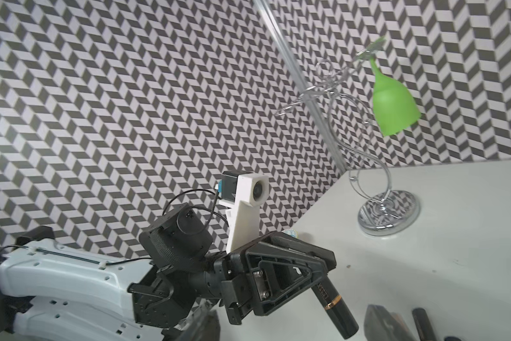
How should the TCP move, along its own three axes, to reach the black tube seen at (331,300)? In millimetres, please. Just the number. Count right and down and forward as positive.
(46, 81, 72)
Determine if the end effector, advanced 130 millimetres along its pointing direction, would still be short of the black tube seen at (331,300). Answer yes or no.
no
